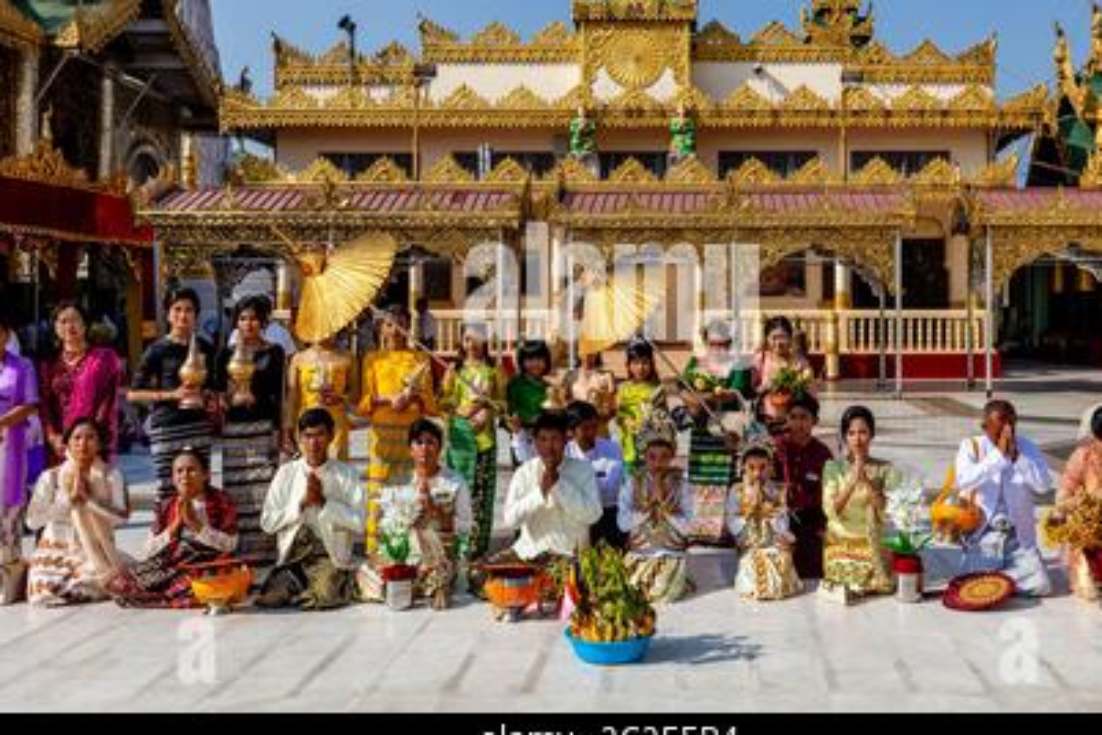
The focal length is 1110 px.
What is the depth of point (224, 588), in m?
5.656
